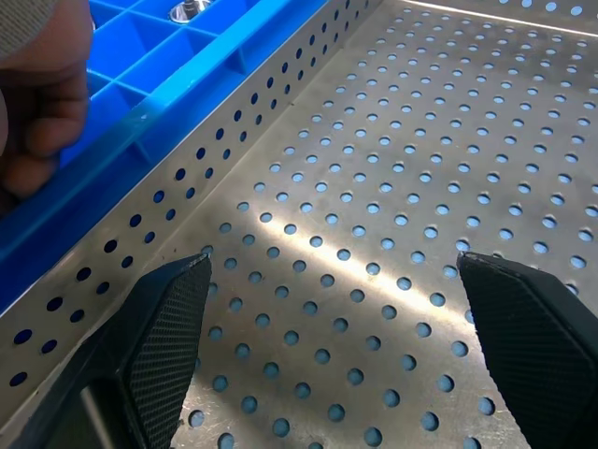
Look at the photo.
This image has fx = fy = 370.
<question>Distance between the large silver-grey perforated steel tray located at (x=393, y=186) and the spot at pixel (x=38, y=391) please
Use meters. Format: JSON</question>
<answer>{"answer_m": 0.204}</answer>
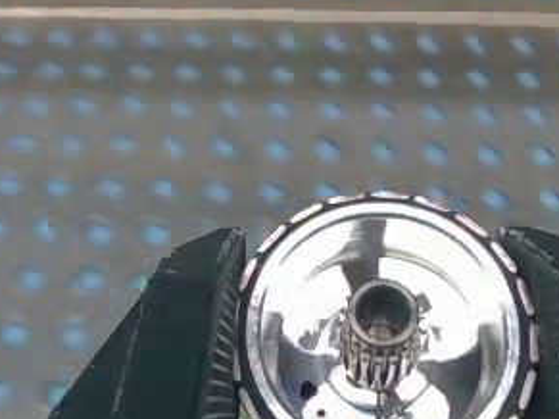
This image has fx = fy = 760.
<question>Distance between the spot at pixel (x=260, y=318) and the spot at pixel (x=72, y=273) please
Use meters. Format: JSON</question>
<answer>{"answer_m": 0.141}</answer>
